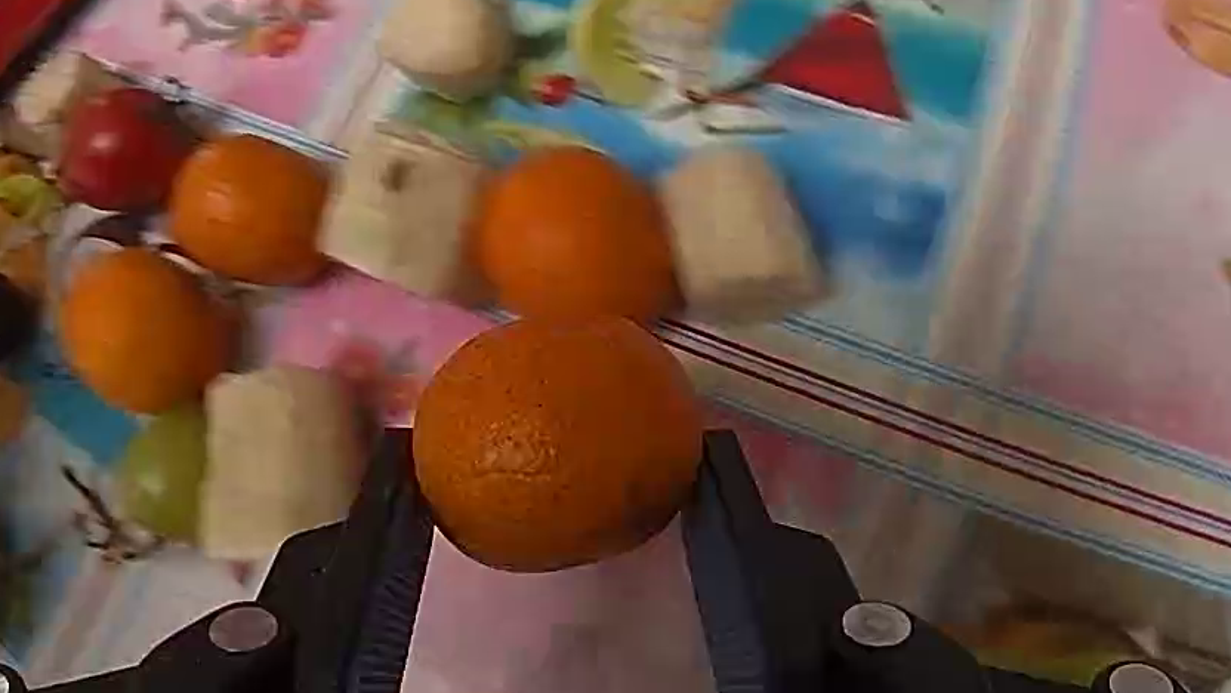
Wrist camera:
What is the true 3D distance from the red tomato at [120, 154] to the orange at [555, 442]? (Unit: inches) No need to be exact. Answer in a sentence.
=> Taking depth into account, the red tomato at [120, 154] and the orange at [555, 442] are 6 in apart.
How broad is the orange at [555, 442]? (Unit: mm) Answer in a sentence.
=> The span of the orange at [555, 442] from edge to edge is 36 mm.
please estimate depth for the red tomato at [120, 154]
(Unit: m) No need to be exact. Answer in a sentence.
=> The red tomato at [120, 154] has a depth from the camera of 0.20 m.
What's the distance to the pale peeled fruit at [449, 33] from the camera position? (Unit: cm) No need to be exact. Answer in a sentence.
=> From the lens, the pale peeled fruit at [449, 33] is about 19 cm away.
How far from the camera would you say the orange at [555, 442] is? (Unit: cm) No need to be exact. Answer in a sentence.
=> The distance between the lens and the orange at [555, 442] is 10 cm.
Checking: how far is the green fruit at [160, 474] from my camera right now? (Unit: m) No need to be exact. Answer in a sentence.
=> The green fruit at [160, 474] is at a depth of 0.16 m.
